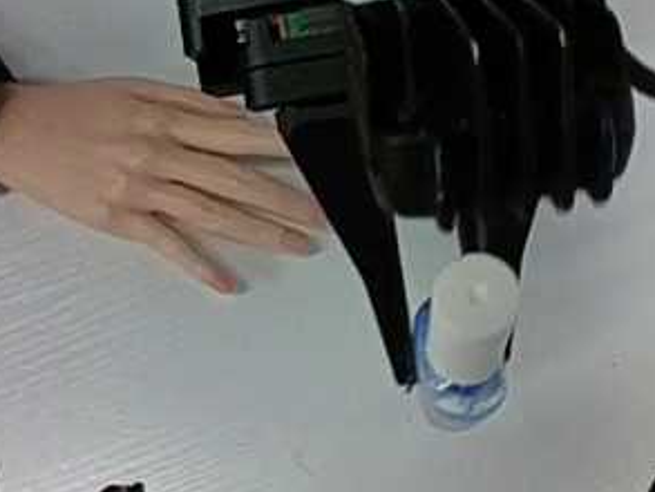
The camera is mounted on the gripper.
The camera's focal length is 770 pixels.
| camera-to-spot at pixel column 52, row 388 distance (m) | 0.36 |
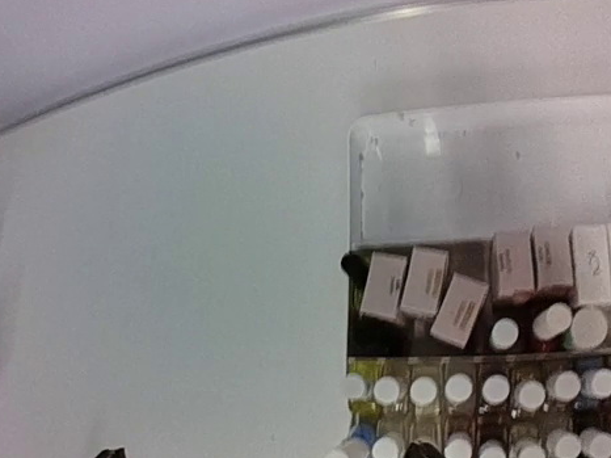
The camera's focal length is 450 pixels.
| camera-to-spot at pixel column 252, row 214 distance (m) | 0.40 |
